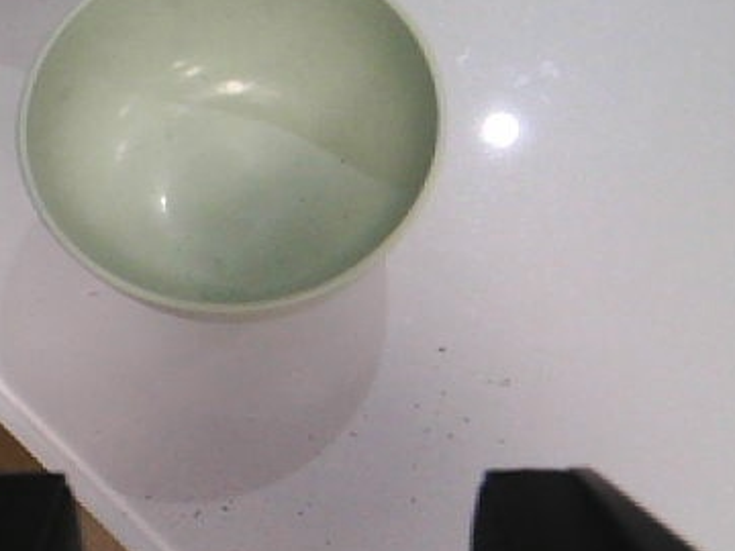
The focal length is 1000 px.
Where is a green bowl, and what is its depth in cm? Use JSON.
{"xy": [229, 115], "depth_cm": 36.7}
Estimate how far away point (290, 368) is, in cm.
34.5
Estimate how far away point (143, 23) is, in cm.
34.2
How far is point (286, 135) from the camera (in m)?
0.361
